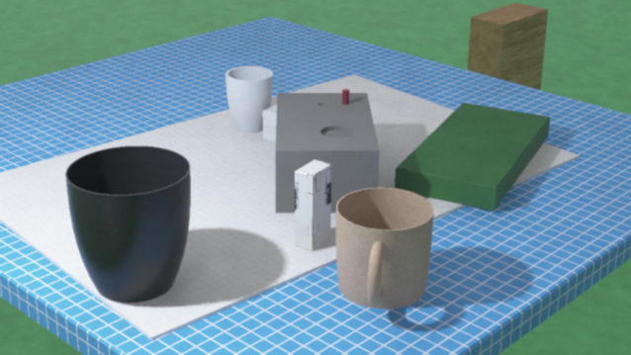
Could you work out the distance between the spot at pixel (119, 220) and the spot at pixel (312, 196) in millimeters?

184

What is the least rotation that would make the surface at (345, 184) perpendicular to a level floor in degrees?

0

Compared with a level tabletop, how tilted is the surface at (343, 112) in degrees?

0

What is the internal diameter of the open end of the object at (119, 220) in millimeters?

96

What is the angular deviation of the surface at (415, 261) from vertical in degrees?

2

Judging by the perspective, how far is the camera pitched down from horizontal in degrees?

24

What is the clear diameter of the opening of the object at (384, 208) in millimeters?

77

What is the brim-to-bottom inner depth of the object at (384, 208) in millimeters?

69

